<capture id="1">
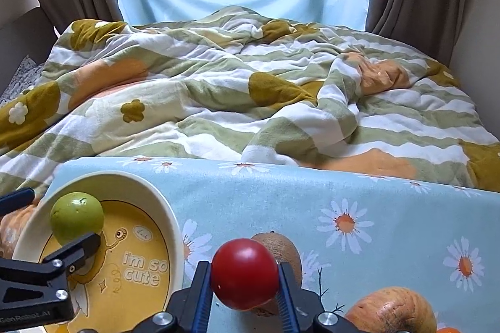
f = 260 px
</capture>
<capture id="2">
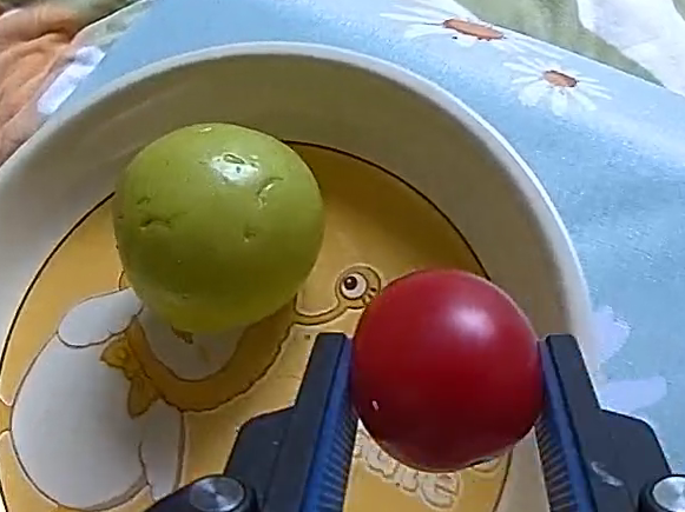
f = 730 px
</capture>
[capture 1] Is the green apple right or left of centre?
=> Left.
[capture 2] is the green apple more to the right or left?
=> Left.
